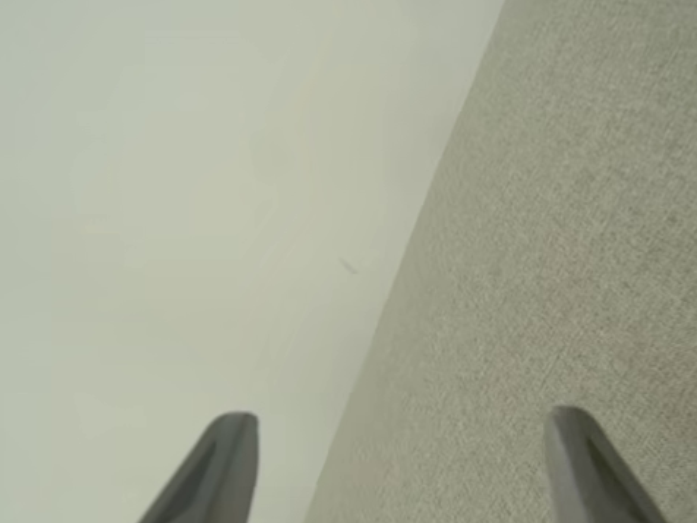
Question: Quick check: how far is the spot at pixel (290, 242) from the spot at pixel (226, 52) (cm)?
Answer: 15.1 centimeters

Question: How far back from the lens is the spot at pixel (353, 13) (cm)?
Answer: 57.6 centimeters

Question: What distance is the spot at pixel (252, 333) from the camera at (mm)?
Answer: 662 millimeters

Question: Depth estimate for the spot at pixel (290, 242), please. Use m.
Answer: 0.634 meters

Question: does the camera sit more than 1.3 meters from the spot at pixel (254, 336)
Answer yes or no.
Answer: No

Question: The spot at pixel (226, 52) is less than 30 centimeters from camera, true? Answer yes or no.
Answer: No

